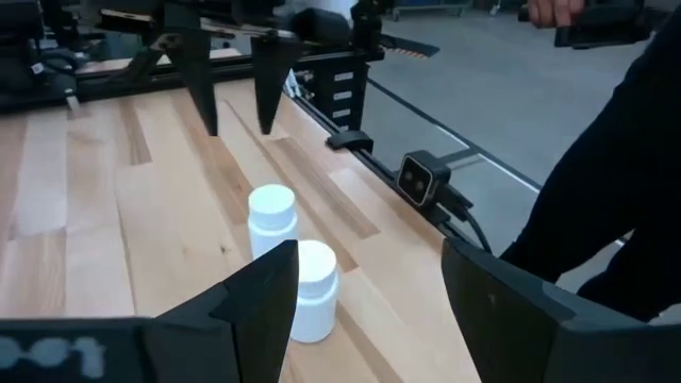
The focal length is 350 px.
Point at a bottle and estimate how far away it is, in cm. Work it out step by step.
Pixel: (272, 217)
Edges: (248, 223), (297, 216)
Span in the image = √((297 − 248)² + (223 − 216)²) = 49 px
Actual span ≈ 3.8 cm
Depth = focal length × actual span ÷ span in the image = 350 × 3.8 ÷ 49 = 27.1 cm
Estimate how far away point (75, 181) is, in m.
0.378
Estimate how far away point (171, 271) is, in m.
0.292
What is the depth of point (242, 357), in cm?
6.2
